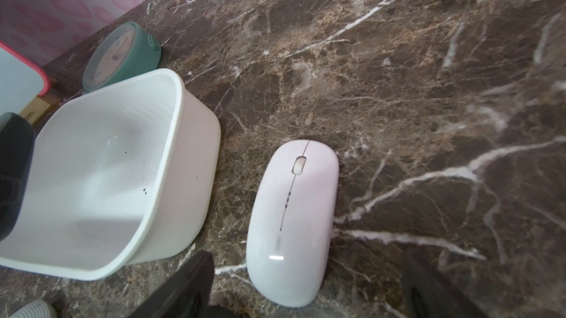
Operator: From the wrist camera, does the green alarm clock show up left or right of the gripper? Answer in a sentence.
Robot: For the green alarm clock, it's left.
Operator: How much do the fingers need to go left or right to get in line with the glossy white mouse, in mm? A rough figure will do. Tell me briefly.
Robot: Probably 9 millimetres to the left.
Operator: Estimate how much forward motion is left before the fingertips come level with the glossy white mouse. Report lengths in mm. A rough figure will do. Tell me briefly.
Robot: 44 millimetres from the fingertips.
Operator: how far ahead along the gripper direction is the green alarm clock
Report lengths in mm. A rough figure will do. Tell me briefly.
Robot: The green alarm clock: 269 millimetres.
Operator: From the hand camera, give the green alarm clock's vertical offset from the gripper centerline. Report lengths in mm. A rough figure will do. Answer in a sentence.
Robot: That's 52 millimetres up, gripper frame.
